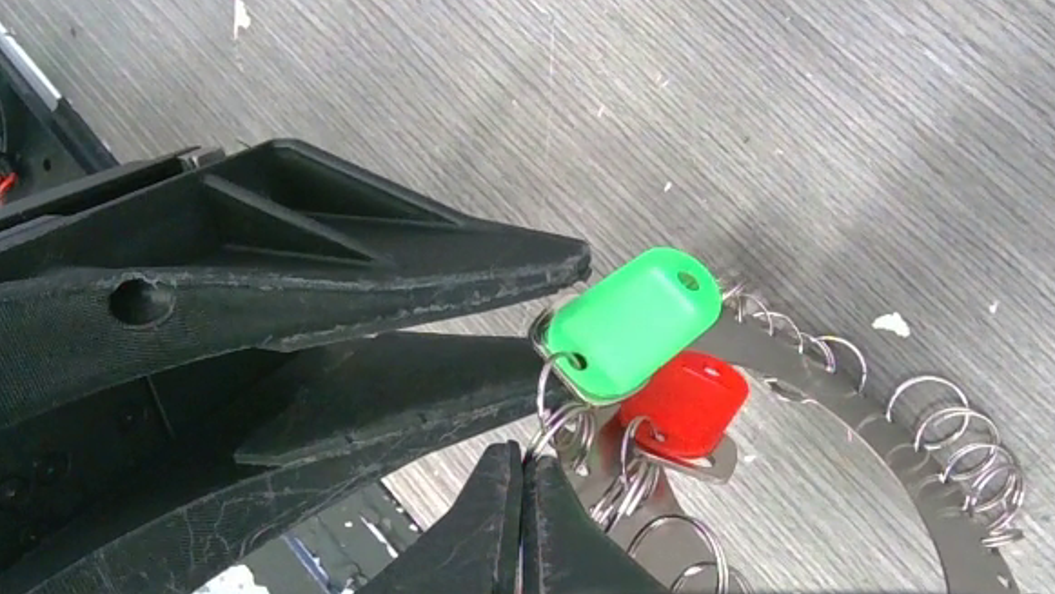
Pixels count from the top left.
Suppose another picture is butted against this photo's right edge. Is the red plastic tag near (690, 398) nearer that shared border than the opposite edge?
yes
A person stands in front of the camera, facing it. Which of their hands, left or right, is farther from the red plastic tag near (690, 398)?
right
